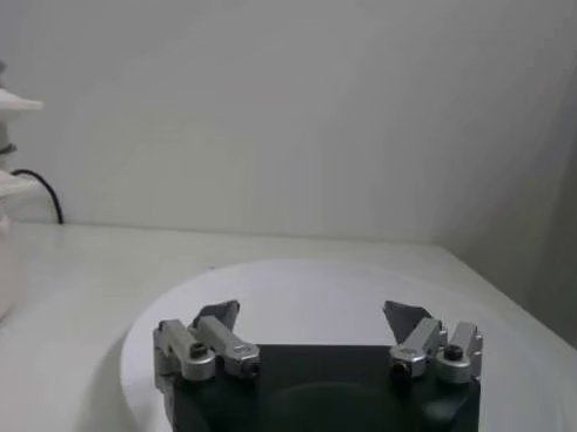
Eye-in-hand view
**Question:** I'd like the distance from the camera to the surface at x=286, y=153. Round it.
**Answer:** About 0.61 m

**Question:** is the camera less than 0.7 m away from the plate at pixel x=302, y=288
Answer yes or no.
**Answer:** Yes

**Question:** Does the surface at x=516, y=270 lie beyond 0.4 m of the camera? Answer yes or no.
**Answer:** Yes

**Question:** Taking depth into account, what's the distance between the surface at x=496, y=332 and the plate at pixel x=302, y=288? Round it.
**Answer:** About 0.19 m

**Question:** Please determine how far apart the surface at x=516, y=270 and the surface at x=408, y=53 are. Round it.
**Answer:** About 0.43 m

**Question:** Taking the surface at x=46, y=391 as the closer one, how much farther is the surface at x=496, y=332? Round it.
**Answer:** About 0.07 m

